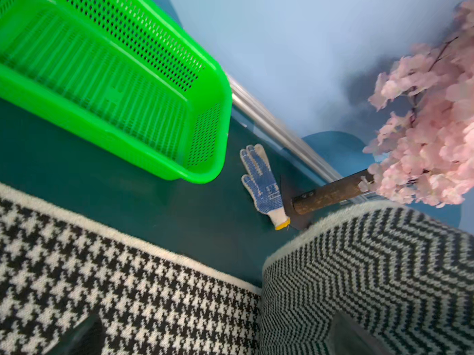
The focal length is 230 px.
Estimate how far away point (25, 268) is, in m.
0.259
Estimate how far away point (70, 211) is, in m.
0.302
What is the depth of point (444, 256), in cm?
19.0
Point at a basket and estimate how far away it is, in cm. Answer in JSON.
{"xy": [58, 37], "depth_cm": 35.5}
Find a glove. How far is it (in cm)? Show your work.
Position in the image: (260, 183)
Edges: (246, 147), (276, 229)
Size in the image = √((276 - 246)² + (229 - 147)²) = 87 px
Actual size ≈ 20.4 cm
Distance from the camera = focal length · actual size / size in the image = 230 · 20.4 / 87 = 53.9 cm
